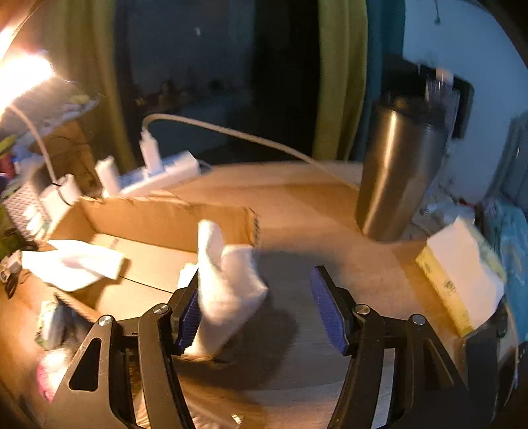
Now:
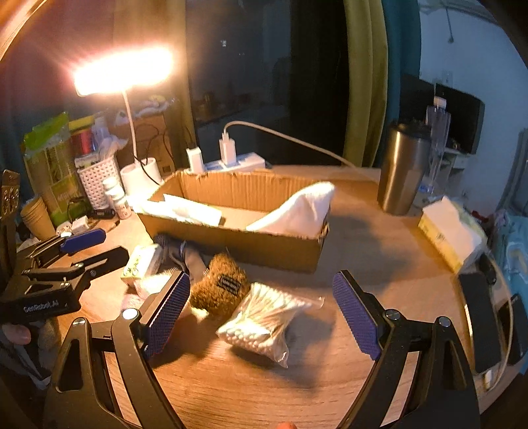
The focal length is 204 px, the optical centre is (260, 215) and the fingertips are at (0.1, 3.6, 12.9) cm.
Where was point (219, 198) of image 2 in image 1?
[125, 230]
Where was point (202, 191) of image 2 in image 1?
[107, 223]
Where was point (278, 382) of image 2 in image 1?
out of view
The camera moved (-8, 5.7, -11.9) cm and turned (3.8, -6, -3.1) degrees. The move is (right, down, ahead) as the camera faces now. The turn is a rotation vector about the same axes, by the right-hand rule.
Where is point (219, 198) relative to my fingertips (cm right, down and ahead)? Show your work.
Match in image 1: (125, 230)
Lens distortion: too large to triangulate
Depth by eye ≈ 35.6 cm
Right of the camera ≈ -7.2 cm
Down from the camera ≈ -3.2 cm
Offset = (right, down, depth) - fingertips = (-7.2, -3.2, 35.6) - (0.1, 3.6, 12.9) = (-7.3, -6.8, 22.7) cm
Would closing now pinch that exact spot? no
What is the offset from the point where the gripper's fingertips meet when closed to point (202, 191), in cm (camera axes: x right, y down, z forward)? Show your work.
Match in image 1: (107, 223)
Lens distortion: too large to triangulate
Depth by eye ≈ 35.9 cm
Right of the camera ≈ -10.6 cm
Down from the camera ≈ -4.4 cm
Offset = (right, down, depth) - fingertips = (-10.6, -4.4, 35.9) - (0.1, 3.6, 12.9) = (-10.7, -8.0, 23.0) cm
Would closing now pinch that exact spot? no
